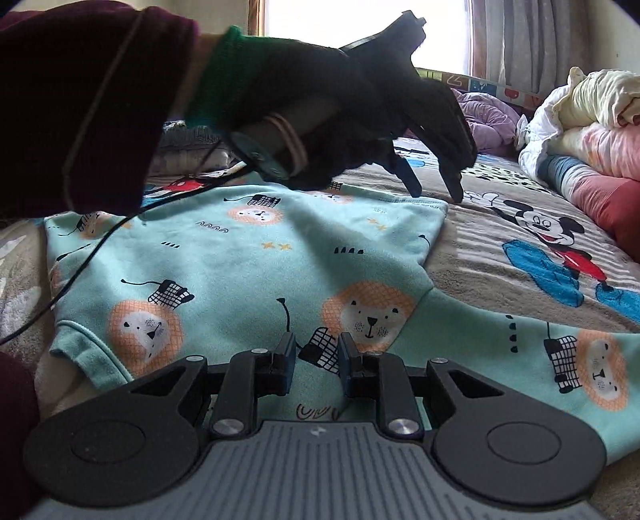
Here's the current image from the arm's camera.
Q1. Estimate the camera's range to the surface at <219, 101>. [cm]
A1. It's roughly 13.5 cm from the lens.

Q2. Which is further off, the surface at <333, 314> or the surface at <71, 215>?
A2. The surface at <71, 215>, I'd say.

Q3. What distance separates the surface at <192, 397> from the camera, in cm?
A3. Roughly 7.2 cm.

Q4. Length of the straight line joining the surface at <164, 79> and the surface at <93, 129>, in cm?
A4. About 4.2 cm apart.

